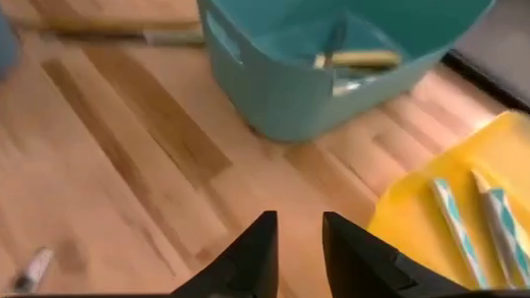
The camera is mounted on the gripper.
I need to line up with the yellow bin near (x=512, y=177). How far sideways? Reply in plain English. Roughly 24.4 cm to the right for the yellow bin near (x=512, y=177).
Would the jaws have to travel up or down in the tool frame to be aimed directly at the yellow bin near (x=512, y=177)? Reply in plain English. In the gripper's own frame, pointing straight at the yellow bin near (x=512, y=177) requires the gripper to move down.
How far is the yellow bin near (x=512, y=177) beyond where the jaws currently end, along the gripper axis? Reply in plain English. About 22.9 cm, forward only.
